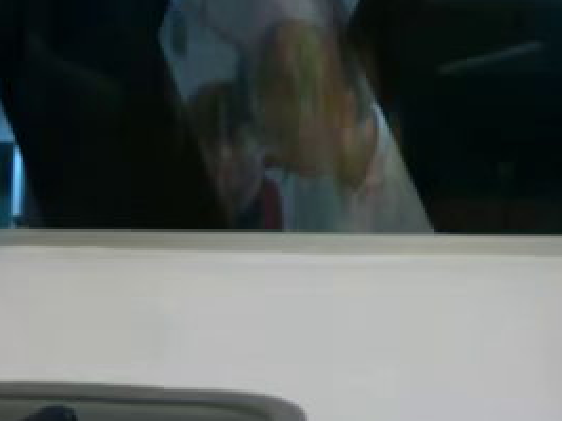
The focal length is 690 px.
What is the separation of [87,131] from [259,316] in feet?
0.956

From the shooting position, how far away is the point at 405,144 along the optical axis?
27.78 inches

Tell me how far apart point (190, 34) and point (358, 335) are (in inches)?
14.81

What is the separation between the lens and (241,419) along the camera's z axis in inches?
15.54

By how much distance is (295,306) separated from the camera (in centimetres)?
68.3

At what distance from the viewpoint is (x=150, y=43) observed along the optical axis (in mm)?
789

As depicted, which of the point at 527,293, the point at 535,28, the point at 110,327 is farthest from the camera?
the point at 110,327

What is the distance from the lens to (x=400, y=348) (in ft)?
2.138

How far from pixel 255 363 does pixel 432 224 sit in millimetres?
225

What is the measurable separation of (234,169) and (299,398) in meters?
0.250

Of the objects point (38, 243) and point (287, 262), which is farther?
point (38, 243)

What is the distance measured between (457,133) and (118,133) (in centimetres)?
37.0

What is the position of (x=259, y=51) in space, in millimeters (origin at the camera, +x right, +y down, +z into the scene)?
(-20, -172, 755)

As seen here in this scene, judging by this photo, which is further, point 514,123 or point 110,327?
point 110,327

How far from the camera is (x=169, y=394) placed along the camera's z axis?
1.407ft

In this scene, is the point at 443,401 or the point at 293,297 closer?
the point at 443,401

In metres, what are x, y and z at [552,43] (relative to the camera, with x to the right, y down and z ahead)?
(0.280, -0.174, 0.670)

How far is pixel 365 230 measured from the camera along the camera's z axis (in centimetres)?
71.1

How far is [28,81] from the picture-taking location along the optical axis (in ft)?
2.703

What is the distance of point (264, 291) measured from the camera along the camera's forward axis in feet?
2.271

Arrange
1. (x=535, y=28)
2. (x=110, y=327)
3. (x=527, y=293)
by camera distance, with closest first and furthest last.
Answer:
(x=527, y=293) < (x=535, y=28) < (x=110, y=327)

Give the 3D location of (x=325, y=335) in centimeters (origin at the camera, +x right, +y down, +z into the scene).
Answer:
(4.5, 12.2, 67.2)

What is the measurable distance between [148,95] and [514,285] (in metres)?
0.443
